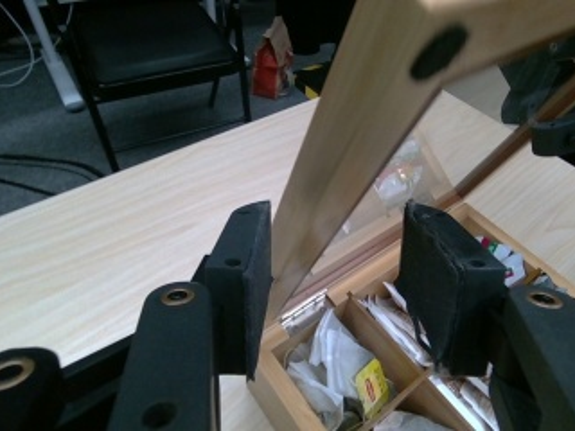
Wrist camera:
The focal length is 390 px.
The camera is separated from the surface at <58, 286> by 0.348m.
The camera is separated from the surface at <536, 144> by 0.236m.
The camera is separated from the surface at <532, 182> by 0.470m.
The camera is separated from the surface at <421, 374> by 0.236m.
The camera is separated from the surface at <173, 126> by 1.535m.
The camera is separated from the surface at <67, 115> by 1.538m.
